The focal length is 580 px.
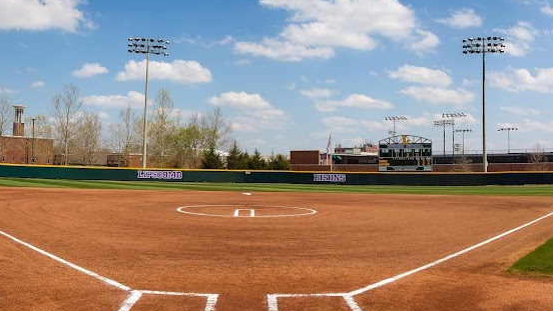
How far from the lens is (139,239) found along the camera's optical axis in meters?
14.6

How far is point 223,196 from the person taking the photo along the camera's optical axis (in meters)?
35.3

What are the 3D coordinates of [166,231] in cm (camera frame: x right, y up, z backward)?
(-311, -213, -1633)

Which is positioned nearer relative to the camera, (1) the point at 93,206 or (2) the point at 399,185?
(1) the point at 93,206

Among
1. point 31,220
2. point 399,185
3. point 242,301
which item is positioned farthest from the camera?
point 399,185

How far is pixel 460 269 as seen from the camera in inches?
454

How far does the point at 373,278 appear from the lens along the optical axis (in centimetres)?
1044

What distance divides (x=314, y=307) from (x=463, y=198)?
30736mm

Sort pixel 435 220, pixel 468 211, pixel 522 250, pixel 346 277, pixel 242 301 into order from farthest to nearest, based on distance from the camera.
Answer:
pixel 468 211 → pixel 435 220 → pixel 522 250 → pixel 346 277 → pixel 242 301

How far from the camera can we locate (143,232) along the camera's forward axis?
631 inches

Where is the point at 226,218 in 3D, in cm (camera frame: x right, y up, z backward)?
(-177, -220, -2046)

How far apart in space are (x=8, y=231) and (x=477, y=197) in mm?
29946

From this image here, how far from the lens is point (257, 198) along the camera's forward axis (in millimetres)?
33782

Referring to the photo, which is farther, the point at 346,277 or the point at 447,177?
the point at 447,177

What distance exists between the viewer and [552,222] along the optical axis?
21.4m

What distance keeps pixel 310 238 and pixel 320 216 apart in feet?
21.5

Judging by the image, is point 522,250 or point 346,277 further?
point 522,250

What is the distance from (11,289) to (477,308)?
6714 mm

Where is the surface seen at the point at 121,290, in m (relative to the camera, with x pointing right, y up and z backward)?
(-2.37, -2.06, -8.88)

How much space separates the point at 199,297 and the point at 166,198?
897 inches

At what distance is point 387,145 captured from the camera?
215 ft

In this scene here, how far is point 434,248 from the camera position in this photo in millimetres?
14445

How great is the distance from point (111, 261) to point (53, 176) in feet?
152
